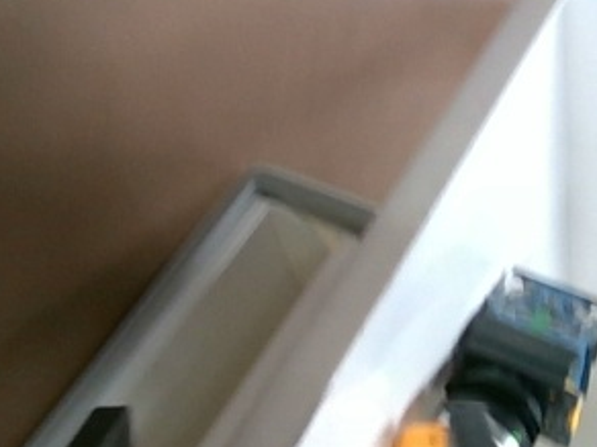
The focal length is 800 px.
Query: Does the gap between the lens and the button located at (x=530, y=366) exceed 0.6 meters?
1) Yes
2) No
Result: 2
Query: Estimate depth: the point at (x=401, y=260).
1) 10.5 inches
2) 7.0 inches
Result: 2
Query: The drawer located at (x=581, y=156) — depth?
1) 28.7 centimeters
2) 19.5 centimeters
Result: 1
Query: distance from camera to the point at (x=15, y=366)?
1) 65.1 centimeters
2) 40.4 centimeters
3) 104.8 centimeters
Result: 2
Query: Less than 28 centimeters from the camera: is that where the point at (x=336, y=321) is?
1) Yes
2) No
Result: 1
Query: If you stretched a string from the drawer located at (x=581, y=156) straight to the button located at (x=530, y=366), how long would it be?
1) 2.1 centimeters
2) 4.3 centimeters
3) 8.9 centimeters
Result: 3
